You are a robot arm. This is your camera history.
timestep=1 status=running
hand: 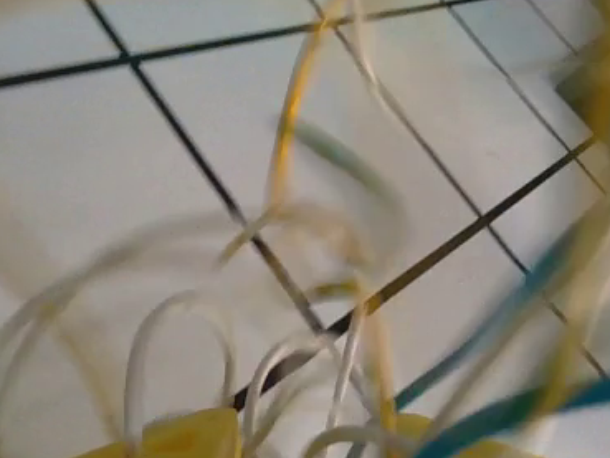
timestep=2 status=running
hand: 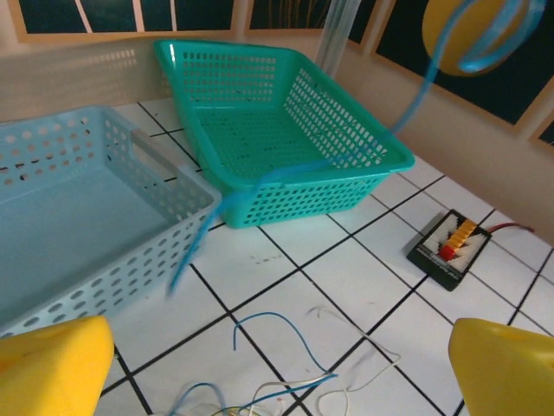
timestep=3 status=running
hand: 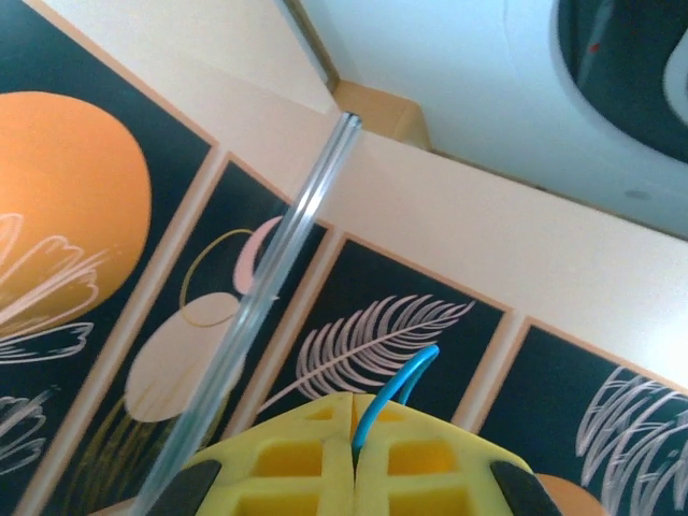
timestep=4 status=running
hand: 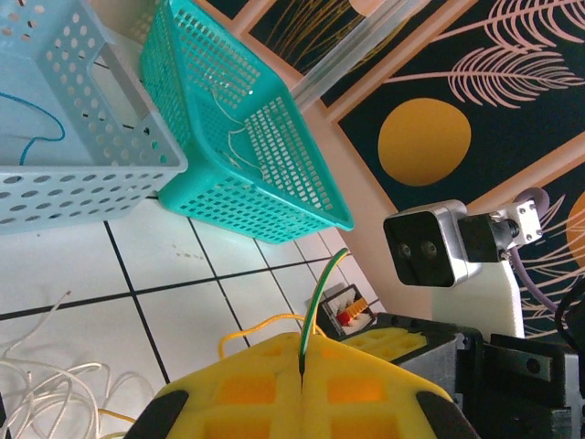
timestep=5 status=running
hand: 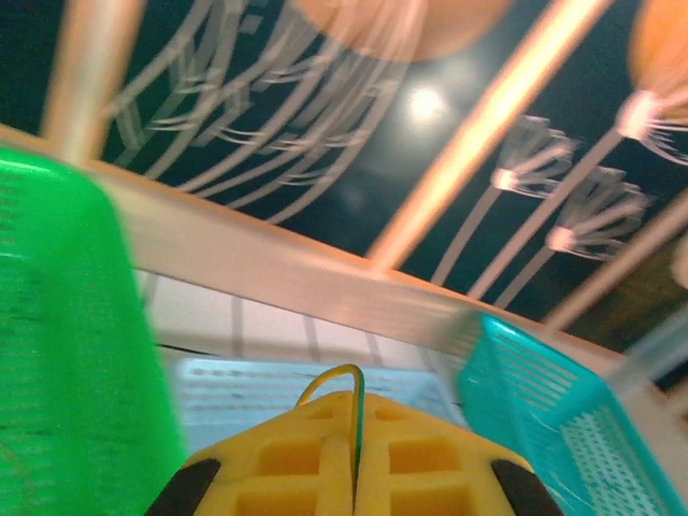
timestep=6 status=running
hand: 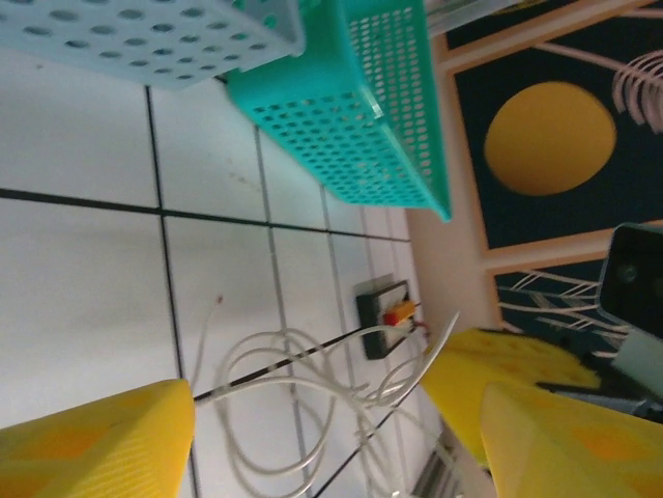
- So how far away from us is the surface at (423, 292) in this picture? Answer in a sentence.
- The estimated depth of the surface at (423, 292) from the camera is 71.4 cm.
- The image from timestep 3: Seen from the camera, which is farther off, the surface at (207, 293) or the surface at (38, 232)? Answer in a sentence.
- Between the surface at (207, 293) and the surface at (38, 232), the more distant from the lens is the surface at (207, 293).
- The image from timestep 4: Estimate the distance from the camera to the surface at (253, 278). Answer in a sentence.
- The range from the camera to the surface at (253, 278) is 42.5 cm.
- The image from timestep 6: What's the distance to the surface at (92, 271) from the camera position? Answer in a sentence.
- Relative to the camera, the surface at (92, 271) sits at a depth of 17.5 cm.
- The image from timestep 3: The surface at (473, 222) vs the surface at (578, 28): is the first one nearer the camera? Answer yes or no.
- Yes.
